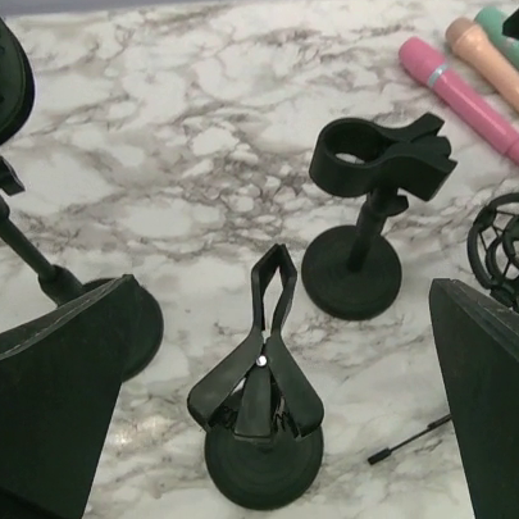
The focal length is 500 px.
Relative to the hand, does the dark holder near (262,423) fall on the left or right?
Left.

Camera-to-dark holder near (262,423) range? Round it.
0.18 meters.

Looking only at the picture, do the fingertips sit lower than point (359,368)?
No.

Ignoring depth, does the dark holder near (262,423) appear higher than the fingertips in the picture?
No.

